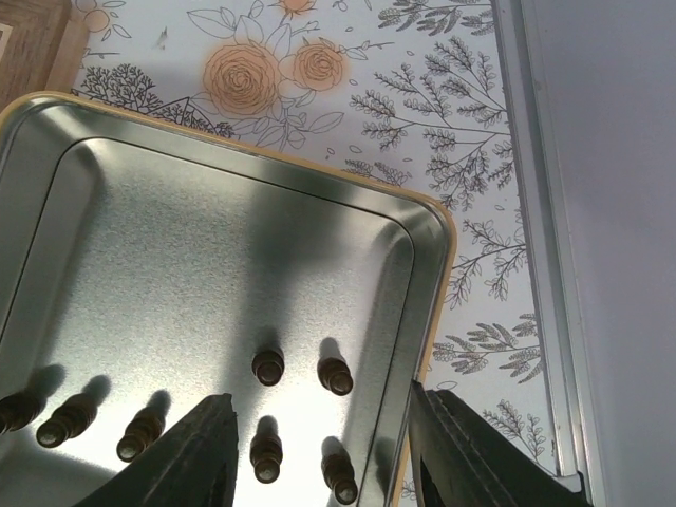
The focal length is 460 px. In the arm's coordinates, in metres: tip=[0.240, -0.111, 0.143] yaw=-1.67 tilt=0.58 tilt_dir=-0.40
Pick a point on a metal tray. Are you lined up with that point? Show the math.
Metal tray: pixel (165, 250)
Going straight down, the gripper lands at: (287, 356)
Error right in the image ~ -0.058 m
Error up in the image ~ 0.051 m
Image right, in the arm's axes = (cos(yaw), sin(yaw)) = (cos(-1.67), sin(-1.67)) = (-0.099, -0.995)
Image up, in the arm's axes = (-sin(yaw), cos(yaw)) = (0.995, -0.099)
Move = error right * image right + error up * image up = -0.058 * (-0.099, -0.995) + 0.051 * (0.995, -0.099) = (0.056, 0.053) m
Target = tip + move = (0.240, -0.111) + (0.056, 0.053) = (0.296, -0.058) m
Distance to move = sqrt(0.056**2 + 0.053**2) = 0.077 m
Lined up (within 0.02 m)? 0.077 >= 0.02, so no
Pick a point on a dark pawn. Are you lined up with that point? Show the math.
Dark pawn: pixel (15, 411)
Going straight down, the gripper lands at: (287, 356)
Error right in the image ~ -0.118 m
Error up in the image ~ -0.020 m
Image right, in the arm's axes = (cos(yaw), sin(yaw)) = (cos(-1.67), sin(-1.67)) = (-0.099, -0.995)
Image up, in the arm's axes = (-sin(yaw), cos(yaw)) = (0.995, -0.099)
Move = error right * image right + error up * image up = -0.118 * (-0.099, -0.995) + (-0.020) * (0.995, -0.099) = (-0.008, 0.119) m
Target = tip + move = (0.240, -0.111) + (-0.008, 0.119) = (0.232, 0.008) m
Distance to move = sqrt((-0.008)**2 + 0.119**2) = 0.119 m
Lined up (within 0.02 m)? 0.119 >= 0.02, so no
